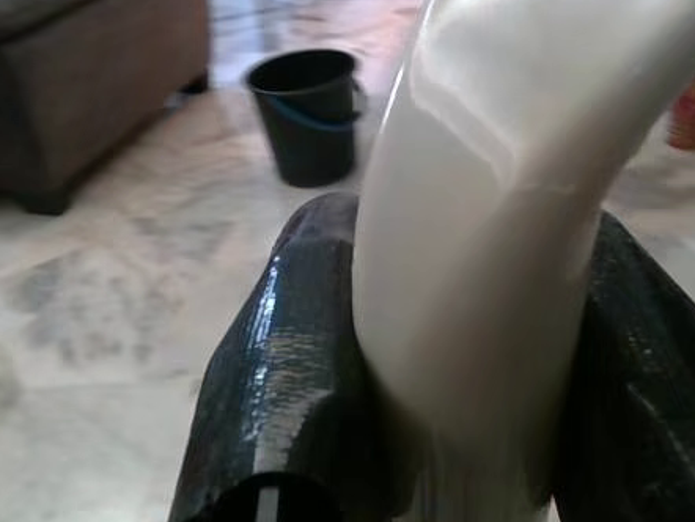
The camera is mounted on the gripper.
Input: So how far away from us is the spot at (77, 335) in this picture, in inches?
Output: 48.8 inches
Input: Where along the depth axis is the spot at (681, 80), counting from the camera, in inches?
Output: 3.2 inches
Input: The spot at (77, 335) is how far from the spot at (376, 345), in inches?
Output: 50.8 inches
